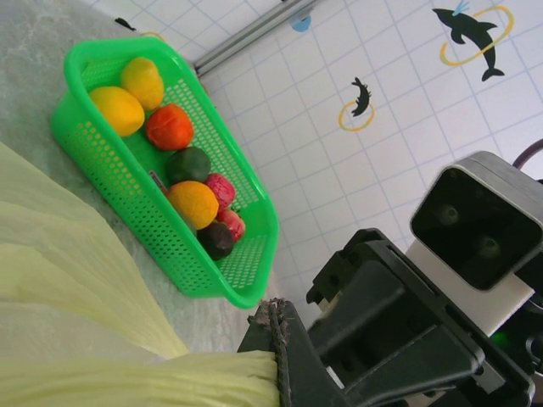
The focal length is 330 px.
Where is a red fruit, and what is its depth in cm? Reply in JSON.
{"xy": [226, 216], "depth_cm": 57.6}
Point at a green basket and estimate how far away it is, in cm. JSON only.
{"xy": [117, 164], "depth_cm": 36.6}
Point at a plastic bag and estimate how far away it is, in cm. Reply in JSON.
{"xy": [87, 335], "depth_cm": 31.5}
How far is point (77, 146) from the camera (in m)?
0.37
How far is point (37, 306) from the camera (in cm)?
28.4
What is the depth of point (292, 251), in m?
0.82
